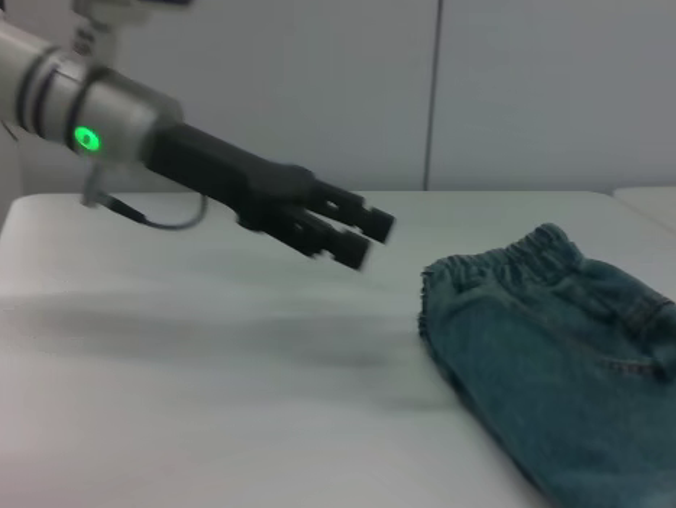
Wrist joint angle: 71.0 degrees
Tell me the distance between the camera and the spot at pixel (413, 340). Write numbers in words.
fifty-six centimetres
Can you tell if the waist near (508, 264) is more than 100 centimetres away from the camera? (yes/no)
no
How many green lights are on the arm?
There is one green light on the arm.
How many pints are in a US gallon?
There are eight pints in a US gallon.
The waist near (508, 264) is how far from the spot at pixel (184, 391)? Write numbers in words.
twenty-three centimetres
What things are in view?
A robot arm with a black gripper, a denim garment, a white table and a pale wall are in view.
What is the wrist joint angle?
71.0 degrees
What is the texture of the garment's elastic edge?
It is gathered and ruffled.
